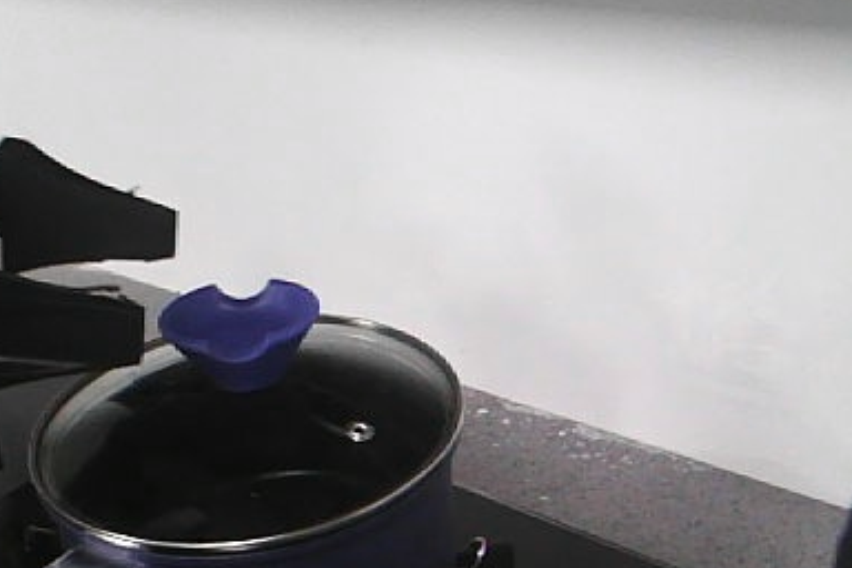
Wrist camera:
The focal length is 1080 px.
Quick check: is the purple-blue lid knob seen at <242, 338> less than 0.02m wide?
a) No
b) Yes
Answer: a) No
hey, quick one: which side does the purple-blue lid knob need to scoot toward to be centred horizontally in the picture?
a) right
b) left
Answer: a) right
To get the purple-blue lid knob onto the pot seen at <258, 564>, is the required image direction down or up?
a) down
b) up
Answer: a) down
